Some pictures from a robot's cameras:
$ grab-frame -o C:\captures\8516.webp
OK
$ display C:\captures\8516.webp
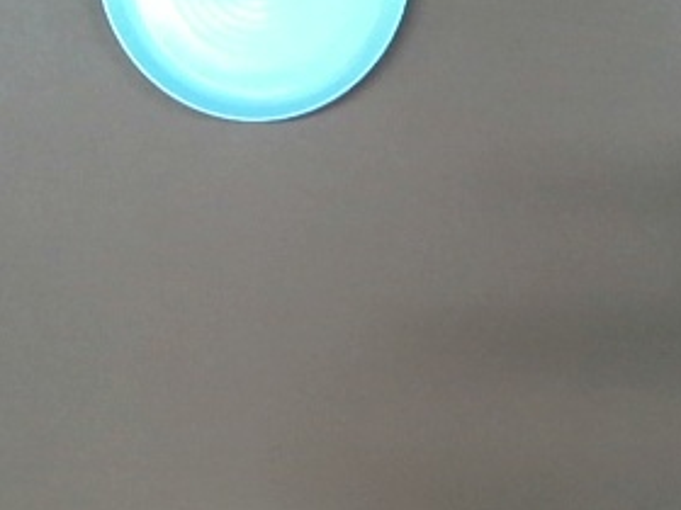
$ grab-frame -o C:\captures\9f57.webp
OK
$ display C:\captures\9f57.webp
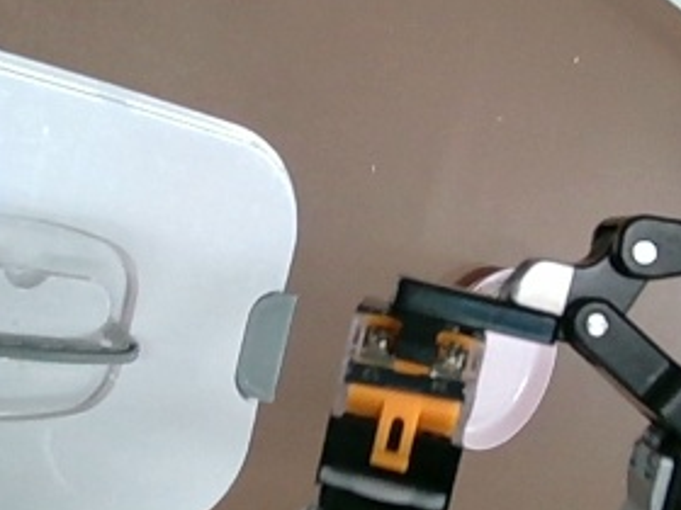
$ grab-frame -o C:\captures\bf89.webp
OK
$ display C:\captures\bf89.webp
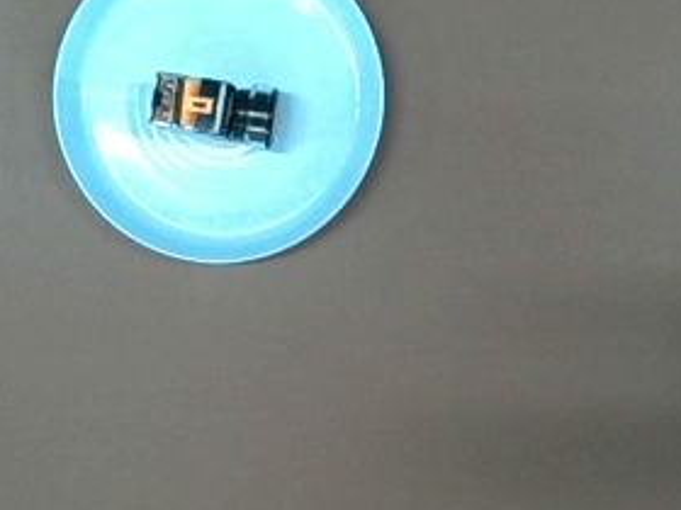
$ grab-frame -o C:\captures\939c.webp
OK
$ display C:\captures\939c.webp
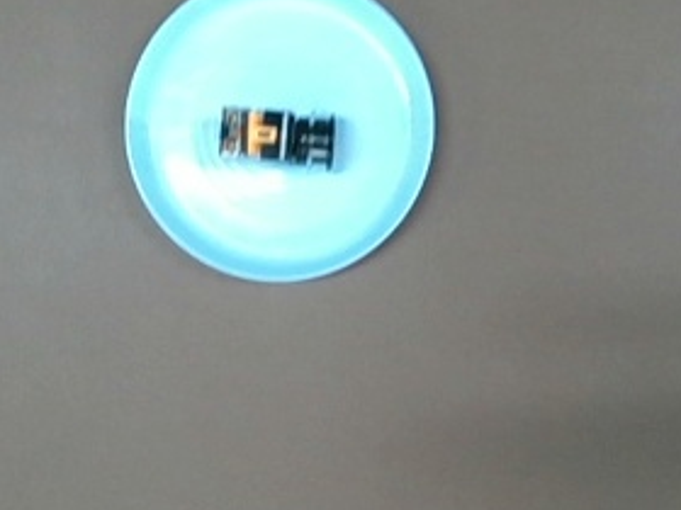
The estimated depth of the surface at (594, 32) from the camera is 574 mm.
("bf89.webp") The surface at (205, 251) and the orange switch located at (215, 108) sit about 82 mm from each other.
